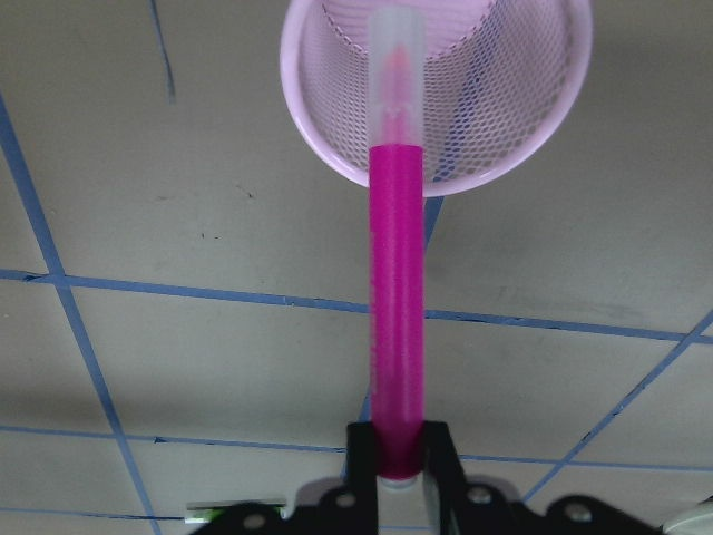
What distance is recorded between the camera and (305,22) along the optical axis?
147 mm

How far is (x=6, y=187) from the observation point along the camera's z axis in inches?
11.93

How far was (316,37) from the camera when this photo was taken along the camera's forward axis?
0.611 ft

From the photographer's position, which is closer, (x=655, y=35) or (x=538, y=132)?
(x=538, y=132)

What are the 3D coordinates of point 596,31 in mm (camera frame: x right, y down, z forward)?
(111, -110, 241)

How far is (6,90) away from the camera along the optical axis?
0.260 meters

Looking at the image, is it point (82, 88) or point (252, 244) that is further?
point (252, 244)

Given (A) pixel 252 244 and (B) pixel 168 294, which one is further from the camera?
(B) pixel 168 294

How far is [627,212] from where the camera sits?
321mm

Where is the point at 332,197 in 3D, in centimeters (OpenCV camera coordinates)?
(-1.6, -4.2, 31.1)

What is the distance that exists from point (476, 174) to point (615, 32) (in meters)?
0.125

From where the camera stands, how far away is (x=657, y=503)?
0.684 meters

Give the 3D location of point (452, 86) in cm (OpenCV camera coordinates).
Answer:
(4.0, -7.8, 22.2)

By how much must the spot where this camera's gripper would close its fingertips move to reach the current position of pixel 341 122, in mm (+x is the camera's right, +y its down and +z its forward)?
(-18, -111, 30)

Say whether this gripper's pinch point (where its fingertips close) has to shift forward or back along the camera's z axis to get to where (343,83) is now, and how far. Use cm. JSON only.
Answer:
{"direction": "forward", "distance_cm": 4.7}

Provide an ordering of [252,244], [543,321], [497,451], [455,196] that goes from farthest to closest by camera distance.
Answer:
[497,451], [543,321], [252,244], [455,196]

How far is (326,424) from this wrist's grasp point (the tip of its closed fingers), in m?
0.371

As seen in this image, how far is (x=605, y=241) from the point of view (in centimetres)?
33.9

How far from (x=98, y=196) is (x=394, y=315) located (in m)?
0.243

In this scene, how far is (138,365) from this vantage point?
43.7 cm

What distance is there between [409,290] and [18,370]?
43.8 cm

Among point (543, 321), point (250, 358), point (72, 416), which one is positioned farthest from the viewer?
point (72, 416)

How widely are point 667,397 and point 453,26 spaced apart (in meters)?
0.421

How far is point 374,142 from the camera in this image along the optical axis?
138 millimetres

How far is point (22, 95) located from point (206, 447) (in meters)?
0.400

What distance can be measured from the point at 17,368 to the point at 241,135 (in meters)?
0.319

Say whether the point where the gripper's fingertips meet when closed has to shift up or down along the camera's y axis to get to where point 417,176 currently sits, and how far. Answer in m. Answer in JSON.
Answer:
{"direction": "up", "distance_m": 0.082}
